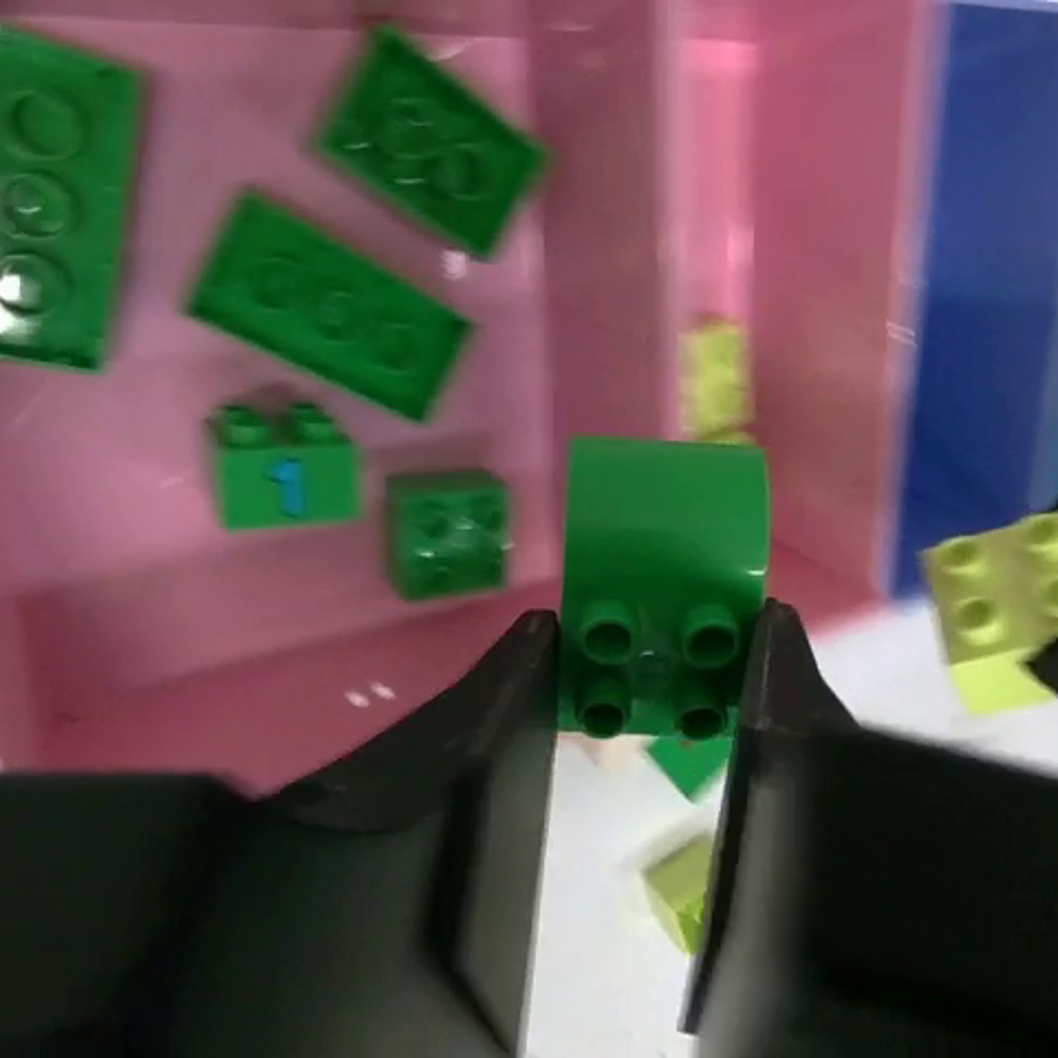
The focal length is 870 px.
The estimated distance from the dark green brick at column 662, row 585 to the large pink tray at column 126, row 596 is 6.2 in.
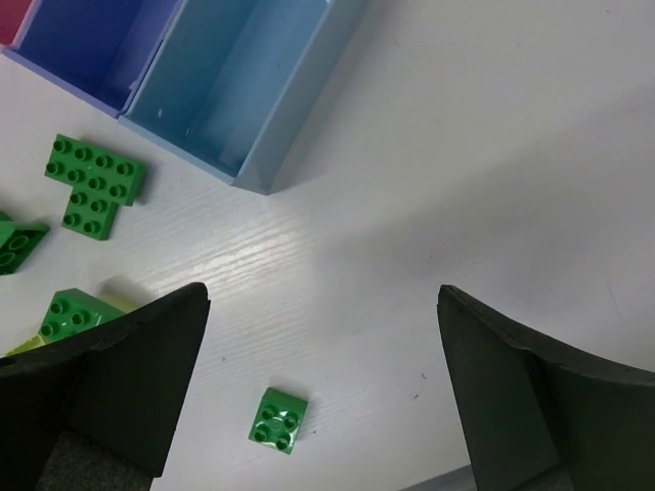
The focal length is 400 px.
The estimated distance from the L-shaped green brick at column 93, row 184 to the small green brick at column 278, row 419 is 8.2 in.
